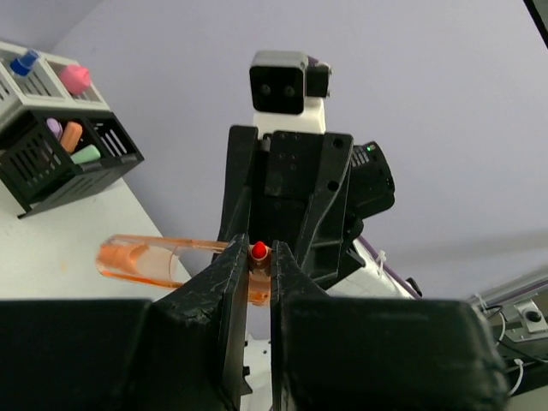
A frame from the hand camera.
(1) From this vantage point, how far off is the point at (27, 186), in cm? Just the number.
Solution: 49.4
(2) which is deeper the point at (129, 272) or the point at (267, 34)
Solution: point at (267, 34)
(3) From where this photo was taken, how far away is the point at (24, 237), in cm? Just the number.
Solution: 49.1
(4) Distance from camera: which is greater, the point at (502, 68) or the point at (103, 252)?
Solution: point at (502, 68)
(5) please estimate depth for the point at (259, 169)
[cm] Just the number.
Solution: 25.7
